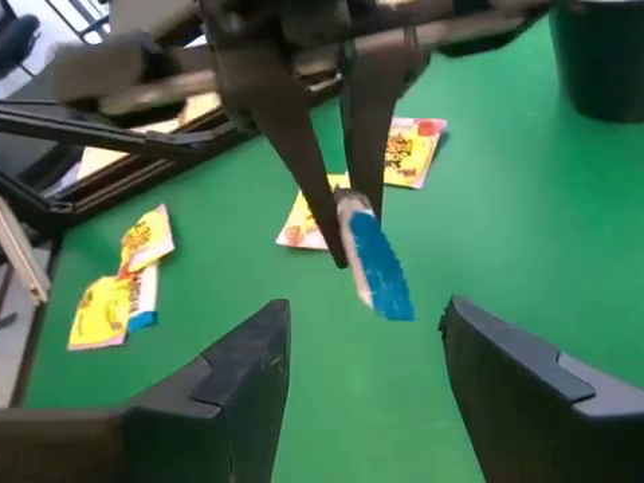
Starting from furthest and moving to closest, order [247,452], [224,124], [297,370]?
[224,124]
[297,370]
[247,452]

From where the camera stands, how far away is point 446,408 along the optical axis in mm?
287

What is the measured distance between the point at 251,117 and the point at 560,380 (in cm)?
13.3

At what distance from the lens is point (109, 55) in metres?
0.147

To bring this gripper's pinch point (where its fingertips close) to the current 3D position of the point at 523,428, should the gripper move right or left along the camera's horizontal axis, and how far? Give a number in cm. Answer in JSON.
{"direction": "right", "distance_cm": 2.0}

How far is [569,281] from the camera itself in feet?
0.976

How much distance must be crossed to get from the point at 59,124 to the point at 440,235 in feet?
1.409

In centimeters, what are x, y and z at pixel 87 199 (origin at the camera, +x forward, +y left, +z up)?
(58.6, 31.3, 5.7)

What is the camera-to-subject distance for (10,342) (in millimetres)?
1848

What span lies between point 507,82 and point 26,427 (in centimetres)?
46.7

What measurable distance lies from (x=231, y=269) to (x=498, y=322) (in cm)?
37.0

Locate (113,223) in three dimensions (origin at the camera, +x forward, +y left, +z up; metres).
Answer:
(0.570, 0.271, 0.024)

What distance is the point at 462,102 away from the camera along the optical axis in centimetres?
43.0

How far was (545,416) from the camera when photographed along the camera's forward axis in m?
0.063

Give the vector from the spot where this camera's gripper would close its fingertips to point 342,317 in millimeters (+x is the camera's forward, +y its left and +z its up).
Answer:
(247, -5, -43)

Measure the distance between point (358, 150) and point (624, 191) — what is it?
0.256 m

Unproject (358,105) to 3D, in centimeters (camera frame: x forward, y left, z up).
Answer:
(16.0, -1.4, 5.0)

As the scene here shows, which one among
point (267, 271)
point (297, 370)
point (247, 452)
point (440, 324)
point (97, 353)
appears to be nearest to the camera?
point (247, 452)

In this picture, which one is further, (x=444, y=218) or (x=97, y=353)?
(x=97, y=353)

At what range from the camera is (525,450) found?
6.8 centimetres

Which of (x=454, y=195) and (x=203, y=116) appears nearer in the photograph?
(x=454, y=195)

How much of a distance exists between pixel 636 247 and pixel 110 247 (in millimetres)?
538

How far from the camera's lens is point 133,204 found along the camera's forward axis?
1.883 feet

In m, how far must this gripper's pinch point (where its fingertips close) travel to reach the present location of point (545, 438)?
0.051

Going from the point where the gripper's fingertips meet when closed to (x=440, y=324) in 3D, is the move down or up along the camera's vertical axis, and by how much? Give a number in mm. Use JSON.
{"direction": "down", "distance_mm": 42}

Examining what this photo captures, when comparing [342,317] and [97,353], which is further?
[97,353]

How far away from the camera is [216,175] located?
1.750 feet
